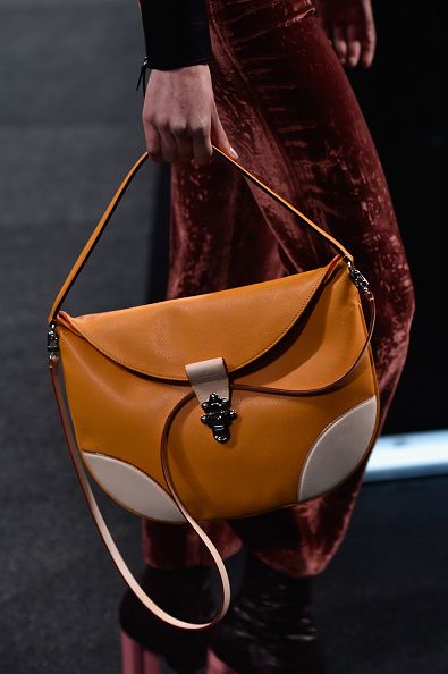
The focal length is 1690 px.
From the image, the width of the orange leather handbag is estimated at 35 centimetres.
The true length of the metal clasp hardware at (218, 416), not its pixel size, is 5 centimetres.
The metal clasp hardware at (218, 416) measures 4 centimetres across.
